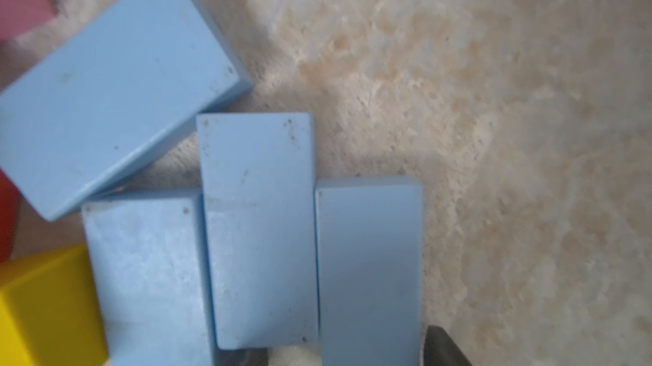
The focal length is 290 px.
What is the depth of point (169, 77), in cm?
7.3
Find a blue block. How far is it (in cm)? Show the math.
Pixel: (359, 341)
Edge pixels: (319, 290), (420, 286)
Apparent size = sqrt((420 - 319)**2 + (290 - 286)**2) = 101 px
Real size ~ 2.8 cm
Distance from the camera = focal length * real size / apparent size = 290 * 2.8 / 101 = 8.0 cm
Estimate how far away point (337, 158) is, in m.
0.093
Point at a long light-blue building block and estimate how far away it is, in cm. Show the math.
Pixel: (257, 148)
Edge pixels: (207, 232), (314, 226)
Apparent size = sqrt((314 - 207)**2 + (232 - 226)**2) = 107 px
Real size ~ 2.8 cm
Distance from the camera = focal length * real size / apparent size = 290 * 2.8 / 107 = 7.6 cm
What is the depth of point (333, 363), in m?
0.083
